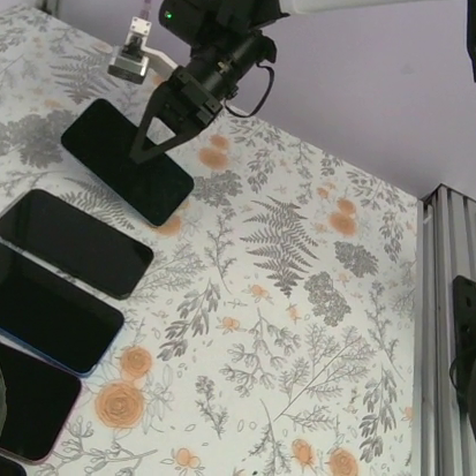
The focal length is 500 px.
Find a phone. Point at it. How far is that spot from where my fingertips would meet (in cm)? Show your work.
Where the fingertips would meet: pixel (237, 378), depth: about 9.5 cm
Phone: pixel (44, 225), depth: about 49.4 cm
Forward = object depth - fingertip depth = 49.4 - 9.5 = 39.9 cm
Right of the fingertips: about -18.4 cm
Down from the fingertips: about -0.7 cm
Total distance = sqrt(forward^2 + right^2 + down^2) = sqrt(39.9^2 + (-18.4)^2 + (-0.7)^2) = 43.9 cm
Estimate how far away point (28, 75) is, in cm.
66.7
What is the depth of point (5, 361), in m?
0.391
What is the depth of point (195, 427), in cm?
41.5
